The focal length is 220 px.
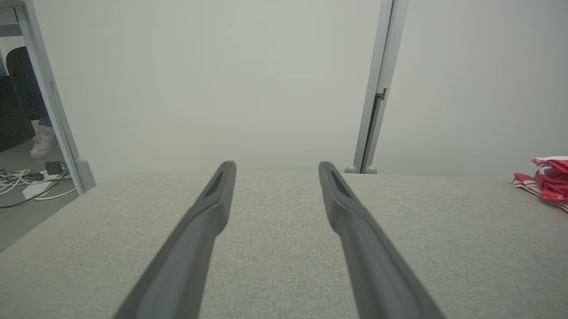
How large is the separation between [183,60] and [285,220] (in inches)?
22.58

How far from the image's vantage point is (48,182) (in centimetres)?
108.5

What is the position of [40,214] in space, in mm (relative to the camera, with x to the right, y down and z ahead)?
(-1112, 277, 940)

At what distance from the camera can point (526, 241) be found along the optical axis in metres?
0.274

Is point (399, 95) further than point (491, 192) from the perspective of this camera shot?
Yes

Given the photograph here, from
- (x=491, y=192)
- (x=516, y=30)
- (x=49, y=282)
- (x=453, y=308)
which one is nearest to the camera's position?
(x=453, y=308)

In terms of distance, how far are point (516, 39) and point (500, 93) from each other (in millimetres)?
154

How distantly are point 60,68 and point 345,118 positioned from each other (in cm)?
90.9

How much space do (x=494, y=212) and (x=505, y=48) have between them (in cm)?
55.8

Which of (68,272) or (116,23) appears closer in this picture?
(68,272)

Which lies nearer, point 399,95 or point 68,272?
point 68,272

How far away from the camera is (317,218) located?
0.312m

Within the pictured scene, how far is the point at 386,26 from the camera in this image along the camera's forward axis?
58.7cm

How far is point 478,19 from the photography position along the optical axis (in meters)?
0.564

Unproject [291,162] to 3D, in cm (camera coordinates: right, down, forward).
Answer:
(2.9, 3.0, 76.9)

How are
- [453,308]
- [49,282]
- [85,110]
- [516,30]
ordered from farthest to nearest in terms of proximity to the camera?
1. [85,110]
2. [516,30]
3. [49,282]
4. [453,308]

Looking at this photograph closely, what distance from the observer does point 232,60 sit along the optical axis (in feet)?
2.073

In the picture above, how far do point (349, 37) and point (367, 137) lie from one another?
0.317 m

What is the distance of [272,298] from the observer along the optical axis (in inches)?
8.25

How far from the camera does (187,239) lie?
6.5cm

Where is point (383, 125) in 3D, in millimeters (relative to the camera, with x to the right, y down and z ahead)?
(322, -92, 703)

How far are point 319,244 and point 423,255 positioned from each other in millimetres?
122

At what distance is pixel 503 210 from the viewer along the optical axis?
1.110ft
